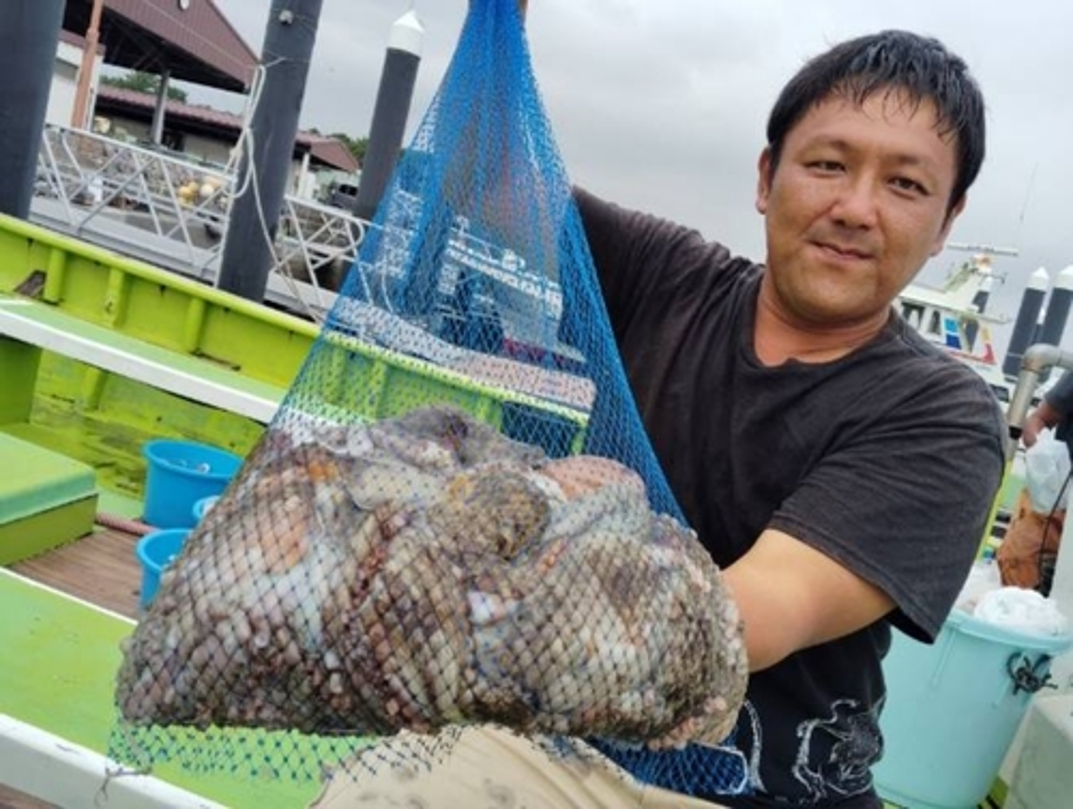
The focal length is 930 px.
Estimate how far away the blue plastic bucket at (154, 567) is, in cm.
344.9
